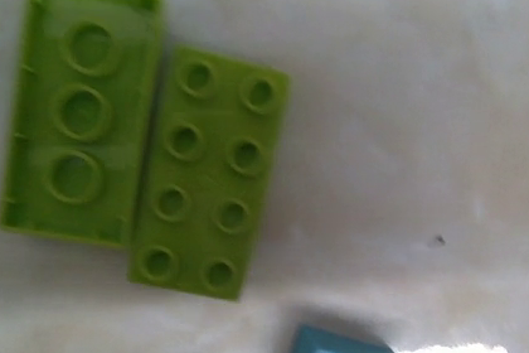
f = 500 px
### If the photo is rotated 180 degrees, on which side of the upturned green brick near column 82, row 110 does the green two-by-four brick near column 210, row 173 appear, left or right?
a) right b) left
b

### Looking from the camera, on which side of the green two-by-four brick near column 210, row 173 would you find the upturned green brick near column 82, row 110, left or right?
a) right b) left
b

